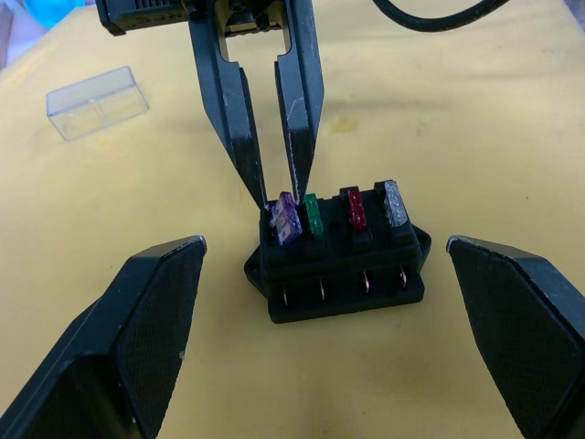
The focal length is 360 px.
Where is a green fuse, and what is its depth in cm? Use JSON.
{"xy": [313, 215], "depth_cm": 13.9}
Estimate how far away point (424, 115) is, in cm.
21.9
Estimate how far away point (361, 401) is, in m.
0.12
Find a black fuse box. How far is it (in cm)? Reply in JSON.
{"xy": [345, 270], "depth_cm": 13.7}
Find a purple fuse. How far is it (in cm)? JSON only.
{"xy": [285, 219], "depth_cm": 14.2}
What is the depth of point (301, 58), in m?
0.13
